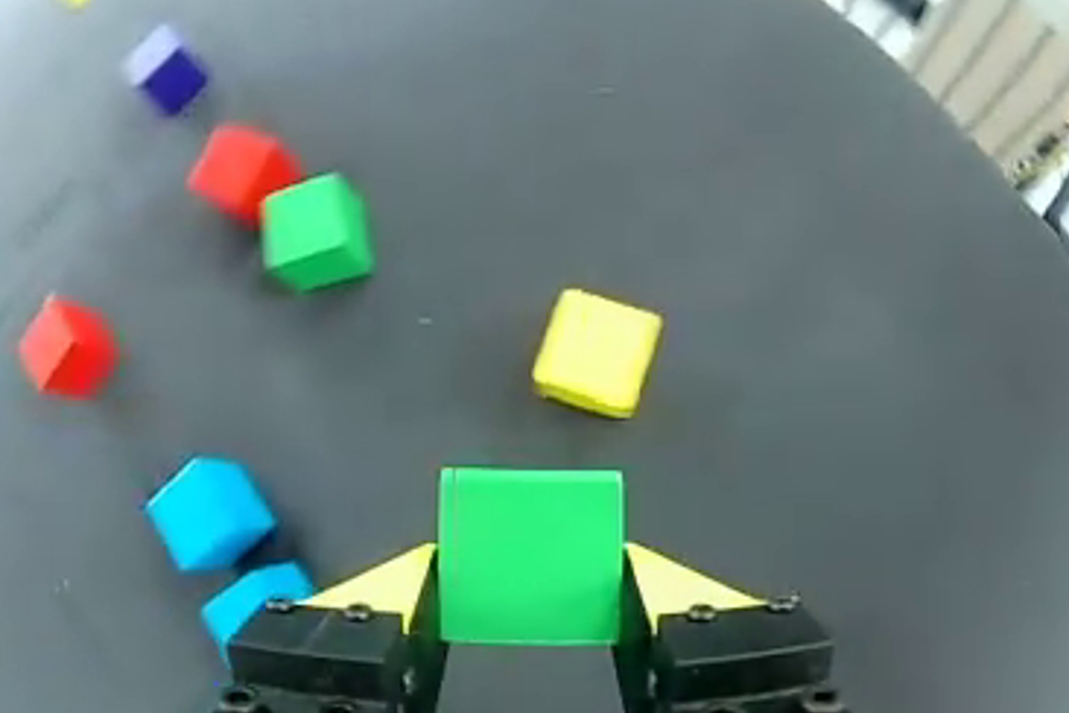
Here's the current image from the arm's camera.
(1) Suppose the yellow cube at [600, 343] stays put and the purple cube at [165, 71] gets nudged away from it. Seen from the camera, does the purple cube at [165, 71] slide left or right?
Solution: Left
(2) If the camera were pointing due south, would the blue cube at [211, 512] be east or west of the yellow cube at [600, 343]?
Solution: East
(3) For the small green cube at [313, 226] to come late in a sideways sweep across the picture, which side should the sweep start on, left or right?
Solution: Right
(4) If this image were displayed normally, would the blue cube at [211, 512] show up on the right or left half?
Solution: Left
